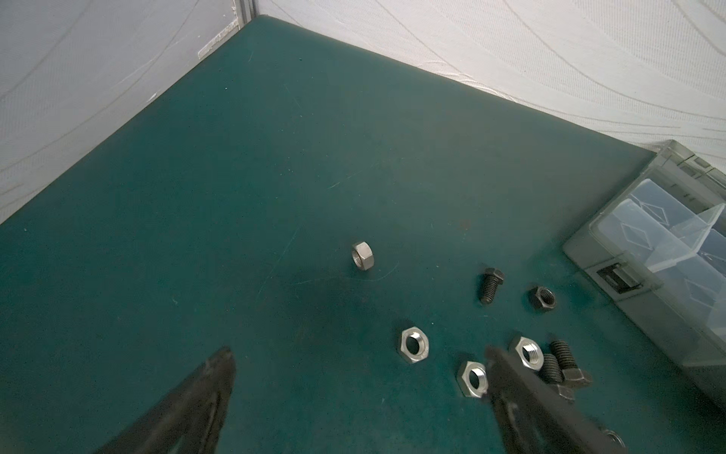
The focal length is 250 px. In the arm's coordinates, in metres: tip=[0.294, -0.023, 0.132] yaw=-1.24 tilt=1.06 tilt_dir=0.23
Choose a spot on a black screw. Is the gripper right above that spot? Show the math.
Black screw: at (492, 275)
Spot straight below the gripper: (330, 385)
Error right in the picture: about 0.156 m
Error up in the picture: about 0.086 m
Picture right, in the arm's axes = (cos(yaw), sin(yaw)) = (cos(-1.24), sin(-1.24)) = (0.325, -0.946)
Picture up, in the arm's axes = (-sin(yaw), cos(yaw)) = (0.946, 0.325)
Move = error right * picture right + error up * picture up = 0.156 * (0.325, -0.946) + 0.086 * (0.946, 0.325) = (0.132, -0.120) m
New position = tip + move = (0.294, -0.023) + (0.132, -0.120) = (0.426, -0.143) m
Distance to move = sqrt(0.132^2 + (-0.120)^2) = 0.178 m
Lined up (within 0.02 m)? 0.178 >= 0.02, so no
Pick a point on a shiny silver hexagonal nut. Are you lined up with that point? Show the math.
Shiny silver hexagonal nut: at (470, 367)
Spot straight below the gripper: (330, 385)
Error right in the picture: about 0.115 m
Error up in the picture: about 0.010 m
Picture right, in the arm's axes = (cos(yaw), sin(yaw)) = (cos(-1.24), sin(-1.24)) = (0.325, -0.946)
Picture up, in the arm's axes = (-sin(yaw), cos(yaw)) = (0.946, 0.325)
Move = error right * picture right + error up * picture up = 0.115 * (0.325, -0.946) + 0.010 * (0.946, 0.325) = (0.047, -0.106) m
New position = tip + move = (0.294, -0.023) + (0.047, -0.106) = (0.341, -0.129) m
Distance to move = sqrt(0.047^2 + (-0.106)^2) = 0.116 m
Lined up (within 0.02 m)? 0.116 >= 0.02, so no
